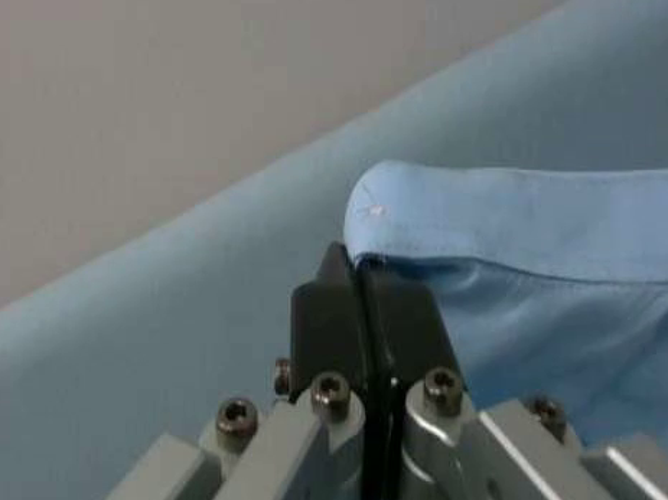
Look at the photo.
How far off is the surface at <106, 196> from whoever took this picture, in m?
~0.570 m
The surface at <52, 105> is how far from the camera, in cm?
~54.8 cm
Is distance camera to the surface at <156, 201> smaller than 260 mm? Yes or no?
no
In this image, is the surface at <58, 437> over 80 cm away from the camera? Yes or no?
no
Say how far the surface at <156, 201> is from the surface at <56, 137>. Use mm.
~133 mm
